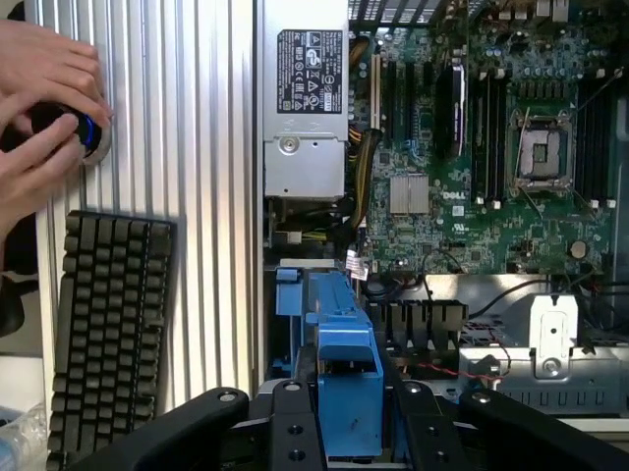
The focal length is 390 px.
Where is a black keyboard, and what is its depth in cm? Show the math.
Pixel: (116, 262)
Opposite edges: (57, 339), (159, 349)
Apparent size = √((159 − 57)² + (349 − 339)²) = 102 px
True size ≈ 11.9 cm
Distance from the camera = focal length × true size / apparent size = 390 × 11.9 / 102 = 45.5 cm
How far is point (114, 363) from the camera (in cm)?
44.6
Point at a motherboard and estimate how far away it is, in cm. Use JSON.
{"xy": [496, 167], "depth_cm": 44.1}
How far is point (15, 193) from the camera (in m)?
0.38
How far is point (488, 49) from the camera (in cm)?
43.9
